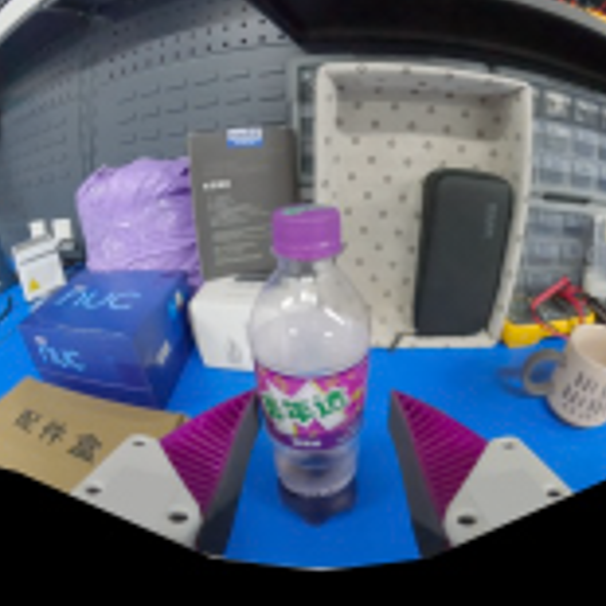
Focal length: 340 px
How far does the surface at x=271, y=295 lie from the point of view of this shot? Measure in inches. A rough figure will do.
6 inches
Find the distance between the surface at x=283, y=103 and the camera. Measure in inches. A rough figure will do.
22 inches
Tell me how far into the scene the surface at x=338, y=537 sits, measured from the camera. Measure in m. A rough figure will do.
0.22 metres
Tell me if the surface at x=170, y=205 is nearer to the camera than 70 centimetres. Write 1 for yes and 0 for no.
1
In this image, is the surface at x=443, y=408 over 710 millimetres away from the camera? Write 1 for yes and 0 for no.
0
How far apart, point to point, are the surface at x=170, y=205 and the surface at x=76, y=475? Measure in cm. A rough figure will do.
37 centimetres
